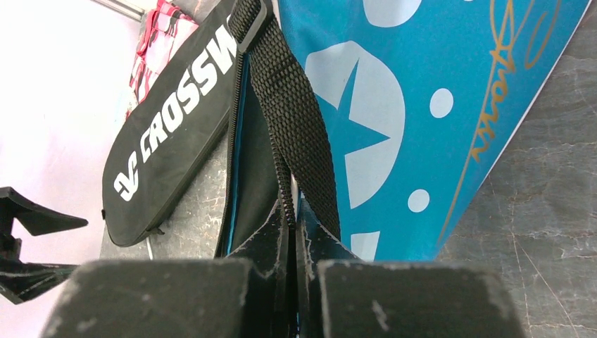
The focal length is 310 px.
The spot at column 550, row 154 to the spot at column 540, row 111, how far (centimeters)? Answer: 3.1 cm
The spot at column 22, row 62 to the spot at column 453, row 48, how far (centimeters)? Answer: 86.0 cm
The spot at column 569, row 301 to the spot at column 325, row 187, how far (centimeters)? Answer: 19.4 cm
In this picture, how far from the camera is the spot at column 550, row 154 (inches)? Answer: 8.1 in
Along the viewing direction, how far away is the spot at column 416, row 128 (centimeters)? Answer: 21.1 cm
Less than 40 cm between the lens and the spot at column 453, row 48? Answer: Yes
